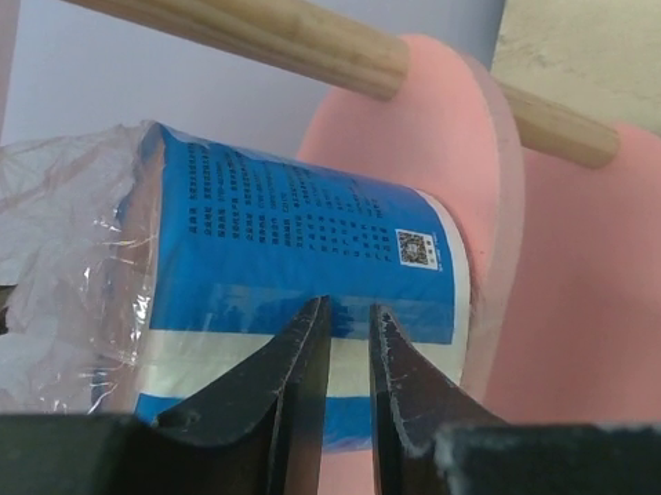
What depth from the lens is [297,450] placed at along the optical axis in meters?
0.088

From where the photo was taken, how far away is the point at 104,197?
6.21 inches

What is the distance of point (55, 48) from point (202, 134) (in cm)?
10.5

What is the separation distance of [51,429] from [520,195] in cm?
18.2

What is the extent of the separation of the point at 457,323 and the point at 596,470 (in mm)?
155

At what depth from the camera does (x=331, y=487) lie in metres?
0.254

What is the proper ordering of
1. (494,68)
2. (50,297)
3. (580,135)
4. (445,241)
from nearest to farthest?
(50,297) → (445,241) → (580,135) → (494,68)

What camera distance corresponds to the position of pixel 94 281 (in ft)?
0.502

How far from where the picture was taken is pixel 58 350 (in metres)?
0.150

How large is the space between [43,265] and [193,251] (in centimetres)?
4.1

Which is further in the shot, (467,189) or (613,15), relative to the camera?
(613,15)

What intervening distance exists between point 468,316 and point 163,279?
0.101 metres

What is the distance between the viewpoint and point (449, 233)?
0.187 metres

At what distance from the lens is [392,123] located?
9.68 inches

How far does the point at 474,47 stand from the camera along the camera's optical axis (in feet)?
1.597

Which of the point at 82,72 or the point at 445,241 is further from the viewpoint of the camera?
the point at 82,72

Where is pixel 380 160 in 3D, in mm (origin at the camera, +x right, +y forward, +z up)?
(24, 252, 41)

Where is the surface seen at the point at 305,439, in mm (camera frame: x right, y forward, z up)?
(-4, 98, -34)

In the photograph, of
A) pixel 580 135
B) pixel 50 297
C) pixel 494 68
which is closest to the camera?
pixel 50 297

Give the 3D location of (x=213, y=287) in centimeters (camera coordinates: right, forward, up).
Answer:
(-3.1, 14.7, -1.0)

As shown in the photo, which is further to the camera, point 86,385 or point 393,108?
point 393,108

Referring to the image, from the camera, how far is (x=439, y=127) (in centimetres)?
21.7

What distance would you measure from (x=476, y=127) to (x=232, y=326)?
116 millimetres
